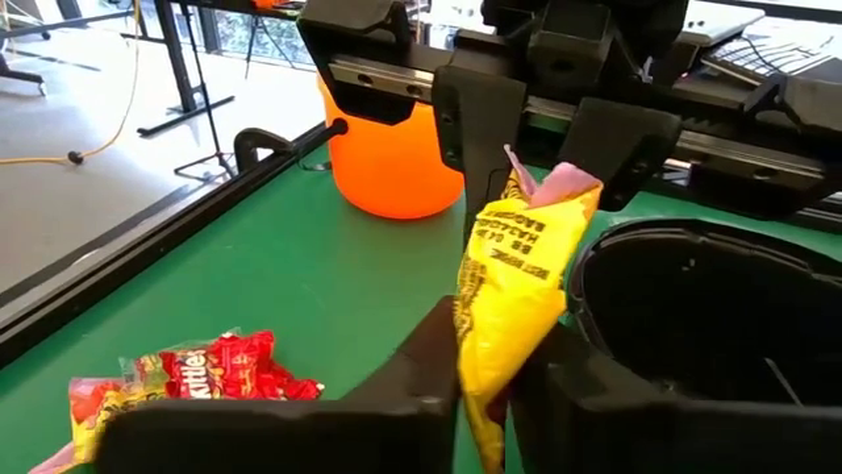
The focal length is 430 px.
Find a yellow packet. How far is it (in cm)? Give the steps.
Pixel: (530, 225)
Edges: (458, 296), (552, 325)
Apparent size = √((552 − 458)² + (325 − 296)²) = 98 px
True size ≈ 1.8 cm
Depth = focal length × true size ÷ apparent size = 430 × 1.8 ÷ 98 = 7.9 cm
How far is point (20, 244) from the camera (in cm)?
158.6
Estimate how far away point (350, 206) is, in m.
0.468
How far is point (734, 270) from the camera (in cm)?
25.0
